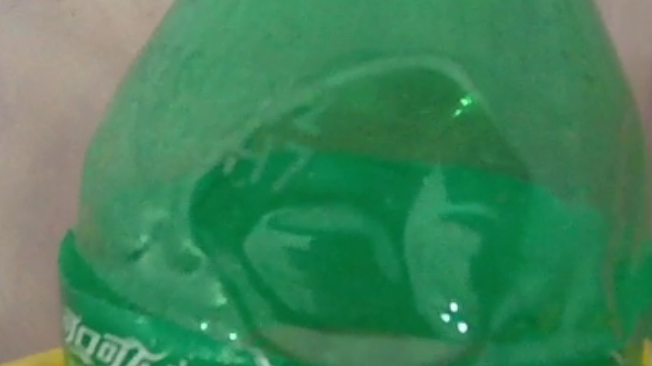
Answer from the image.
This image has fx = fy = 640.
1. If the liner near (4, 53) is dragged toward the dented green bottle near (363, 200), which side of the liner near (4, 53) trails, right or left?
Left.
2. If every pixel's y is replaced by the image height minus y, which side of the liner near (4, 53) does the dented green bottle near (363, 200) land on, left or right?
Right.
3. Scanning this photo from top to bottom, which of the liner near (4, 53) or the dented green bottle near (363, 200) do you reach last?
The dented green bottle.
